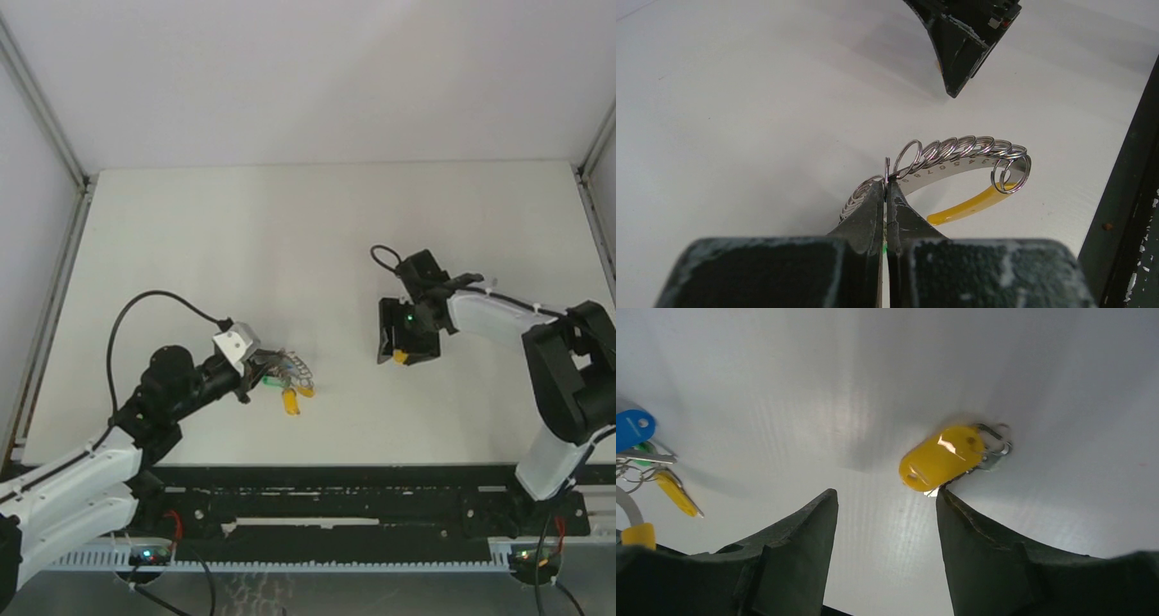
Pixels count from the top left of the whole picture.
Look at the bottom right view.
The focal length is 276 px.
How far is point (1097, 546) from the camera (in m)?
0.139
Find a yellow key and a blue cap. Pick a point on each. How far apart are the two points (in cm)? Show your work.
Yellow key: at (677, 494), depth ≈ 23.0 cm
Blue cap: at (632, 429), depth ≈ 18.4 cm
Gap across the image ≈ 5.0 cm
Depth gap = 23.0 − 18.4 = 4.6 cm
Straight-line distance = √(gap across the image² + depth gap²) = √(5.0² + 4.6²) = 6.8 cm
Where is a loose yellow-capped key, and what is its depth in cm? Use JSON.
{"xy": [942, 456], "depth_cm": 12.8}
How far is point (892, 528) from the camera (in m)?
0.178
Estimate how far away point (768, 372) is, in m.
0.138
